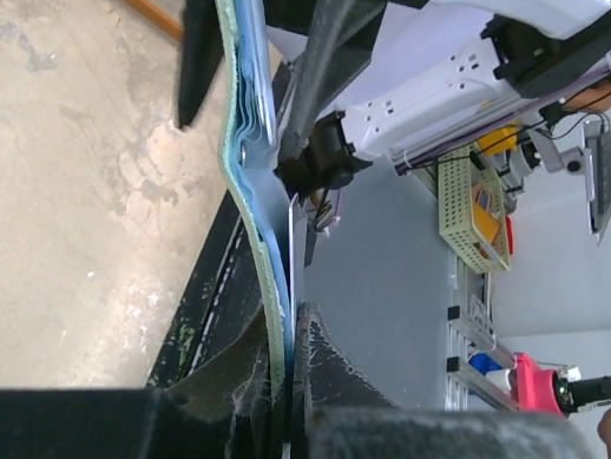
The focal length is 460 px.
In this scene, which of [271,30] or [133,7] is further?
[271,30]

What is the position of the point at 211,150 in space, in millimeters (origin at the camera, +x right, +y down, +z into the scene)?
(-125, -105, 619)

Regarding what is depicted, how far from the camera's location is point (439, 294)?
950 mm

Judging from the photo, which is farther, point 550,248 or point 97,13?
point 550,248

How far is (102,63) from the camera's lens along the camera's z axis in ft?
1.763

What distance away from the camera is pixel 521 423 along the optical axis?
0.039 m

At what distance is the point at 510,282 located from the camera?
319.5 cm

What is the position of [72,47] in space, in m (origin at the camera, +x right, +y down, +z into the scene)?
(-0.259, -0.202, 0.515)

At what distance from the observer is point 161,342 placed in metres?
0.479

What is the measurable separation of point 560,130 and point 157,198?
30.97 inches

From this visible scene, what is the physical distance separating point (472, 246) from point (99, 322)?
2.665 feet

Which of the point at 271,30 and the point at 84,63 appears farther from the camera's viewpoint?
the point at 271,30

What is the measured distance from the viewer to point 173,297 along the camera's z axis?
50.7 centimetres

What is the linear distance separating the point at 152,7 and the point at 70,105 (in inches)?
7.56

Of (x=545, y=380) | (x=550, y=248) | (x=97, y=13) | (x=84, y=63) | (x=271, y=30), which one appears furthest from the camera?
(x=550, y=248)

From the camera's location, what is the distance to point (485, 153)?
46.91 inches

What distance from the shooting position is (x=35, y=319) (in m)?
0.402

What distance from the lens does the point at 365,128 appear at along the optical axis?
566 mm

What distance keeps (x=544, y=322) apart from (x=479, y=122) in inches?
95.59

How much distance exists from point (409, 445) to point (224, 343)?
514 mm

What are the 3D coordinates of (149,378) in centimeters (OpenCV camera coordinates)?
(-15.6, 14.9, 45.8)

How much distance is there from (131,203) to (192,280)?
11.0 centimetres

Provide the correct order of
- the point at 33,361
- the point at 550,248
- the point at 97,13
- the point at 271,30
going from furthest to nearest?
1. the point at 550,248
2. the point at 271,30
3. the point at 97,13
4. the point at 33,361
